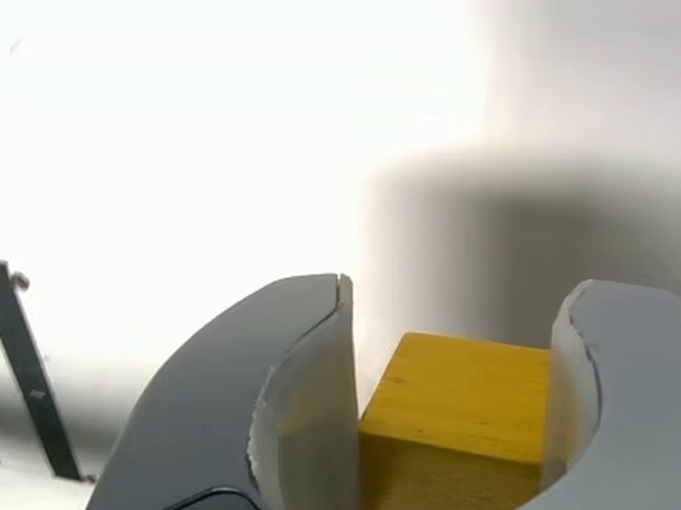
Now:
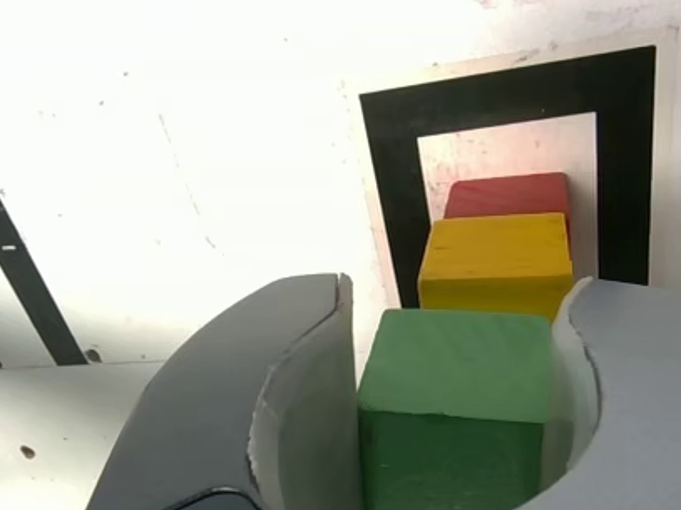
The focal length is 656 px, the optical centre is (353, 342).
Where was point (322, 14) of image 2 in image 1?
[367, 341]
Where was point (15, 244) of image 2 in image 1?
[45, 393]
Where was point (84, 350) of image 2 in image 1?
[83, 474]
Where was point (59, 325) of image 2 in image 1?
[66, 452]
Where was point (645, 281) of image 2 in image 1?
out of view
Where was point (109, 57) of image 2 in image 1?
[178, 310]
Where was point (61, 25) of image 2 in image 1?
[141, 279]
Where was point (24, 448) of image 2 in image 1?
out of view
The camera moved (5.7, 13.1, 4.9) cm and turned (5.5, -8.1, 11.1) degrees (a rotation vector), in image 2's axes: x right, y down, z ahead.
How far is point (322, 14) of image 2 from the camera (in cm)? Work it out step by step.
Same point in image 1: (367, 341)
Lens distortion: small
Corrected for the turn = (367, 341) rotated by (-5.5, 8.1, -11.1) degrees = (466, 392)
Shift in y = 392 - 14 = 378 px
Pixels from centre = 392 - 342 = 50 px
Depth = (focal length × move down - pixels from centre × move ahead) / shift = (656 × 13.1 - 50 × 4.9) / 378 = (8593.6 - 245) / 378 = 8348.6 / 378 = 22.1 cm
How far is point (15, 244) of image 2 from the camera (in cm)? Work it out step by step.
Same point in image 1: (45, 393)
Lens distortion: small
Corrected for the turn = (45, 393) rotated by (-5.5, 8.1, -11.1) degrees = (168, 500)
Shift in y = 500 - 244 = 256 px
Pixels from centre = 500 - 342 = 158 px
Depth = (focal length × move down - pixels from centre × move ahead) / shift = (656 × 13.1 - 158 × 4.9) / 256 = (8593.6 - 774.2) / 256 = 7819.4 / 256 = 30.5 cm
